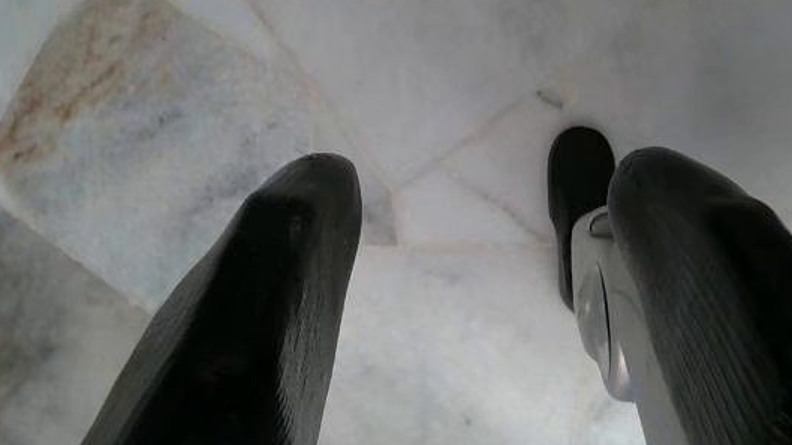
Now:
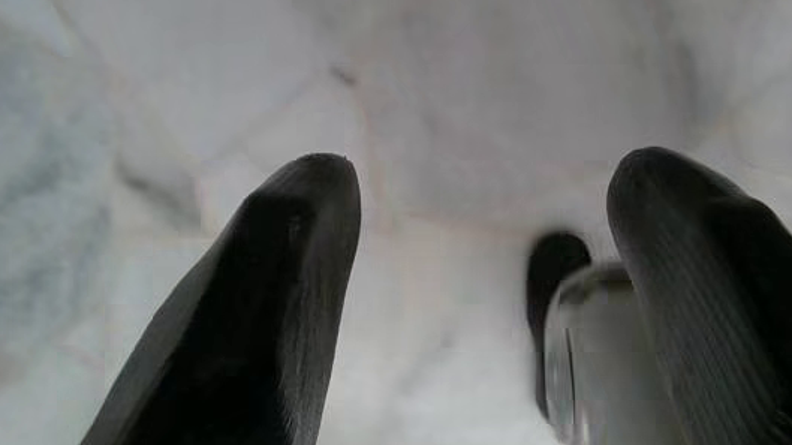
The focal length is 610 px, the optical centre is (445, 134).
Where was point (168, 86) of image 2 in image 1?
[367, 98]
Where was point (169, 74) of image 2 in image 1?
[369, 86]
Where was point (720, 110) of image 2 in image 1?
out of view
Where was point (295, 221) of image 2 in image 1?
on the gripper
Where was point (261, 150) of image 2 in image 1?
[460, 169]
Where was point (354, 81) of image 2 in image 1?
[560, 105]
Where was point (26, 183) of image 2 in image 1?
[224, 187]
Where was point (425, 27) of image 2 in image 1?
[637, 53]
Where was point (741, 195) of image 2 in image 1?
on the gripper
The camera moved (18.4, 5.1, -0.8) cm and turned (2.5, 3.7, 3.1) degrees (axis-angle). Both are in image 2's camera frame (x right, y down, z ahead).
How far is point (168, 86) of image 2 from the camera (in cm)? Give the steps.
Match in image 1: (367, 98)
Lens distortion: small
Without the rotation = (367, 98) rotated by (-2.5, -3.7, -3.1) degrees = (326, 130)
Parallax in x = 326 - 168 = 158 px
Pixels from centre = 326 - 445 = -119 px
Depth = (focal length · move right - pixels from centre · move ahead) / parallax = (610 · 18.4 - (-119) · (-0.8)) / 158 = (11224 - 95.2) / 158 = 11128.8 / 158 = 70.4 cm
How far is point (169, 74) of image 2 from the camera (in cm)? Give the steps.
Match in image 1: (369, 86)
Lens distortion: small
Without the rotation = (369, 86) rotated by (-2.5, -3.7, -3.1) degrees = (327, 118)
Parallax in x = 327 - 169 = 158 px
Pixels from centre = 327 - 445 = -118 px
Depth = (focal length · move right - pixels from centre · move ahead) / parallax = (610 · 18.4 - (-118) · (-0.8)) / 158 = (11224 - 94.4) / 158 = 11129.6 / 158 = 70.4 cm
